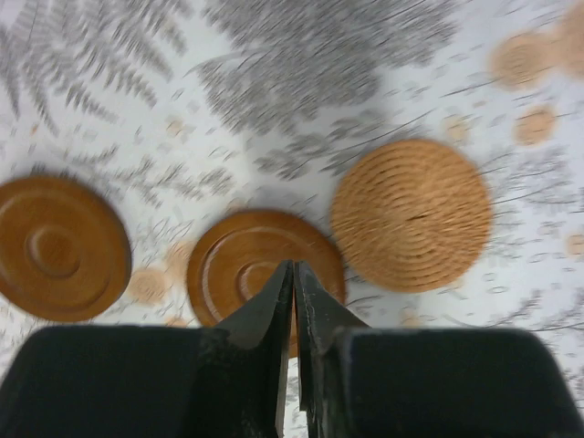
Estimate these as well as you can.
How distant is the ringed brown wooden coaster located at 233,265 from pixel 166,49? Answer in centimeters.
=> Roughly 14.1 centimeters.
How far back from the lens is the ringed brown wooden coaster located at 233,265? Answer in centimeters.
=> It's about 24.0 centimeters away.
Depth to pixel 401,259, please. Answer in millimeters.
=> I'd estimate 231 millimeters.
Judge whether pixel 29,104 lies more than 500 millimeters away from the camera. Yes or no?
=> No.
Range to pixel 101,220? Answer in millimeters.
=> About 240 millimeters.
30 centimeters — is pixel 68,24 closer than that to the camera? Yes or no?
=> Yes.
